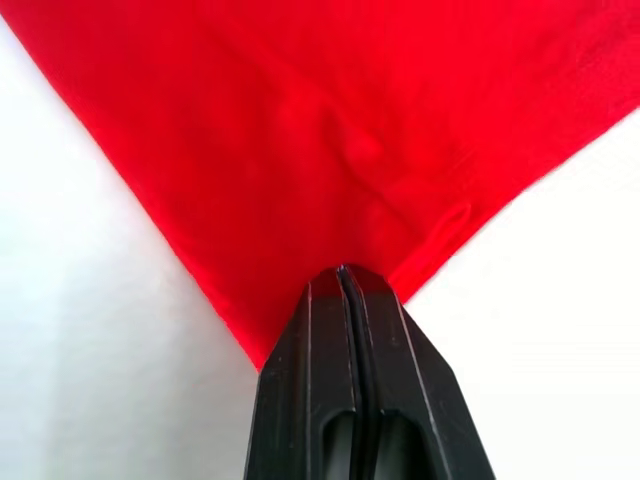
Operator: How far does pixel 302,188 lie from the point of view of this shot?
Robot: 10.2 cm
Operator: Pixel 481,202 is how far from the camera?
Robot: 10.1 cm
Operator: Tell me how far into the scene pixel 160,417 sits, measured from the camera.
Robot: 9.7 cm
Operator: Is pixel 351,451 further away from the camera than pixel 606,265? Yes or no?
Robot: No
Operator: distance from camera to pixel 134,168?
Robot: 10.7 cm
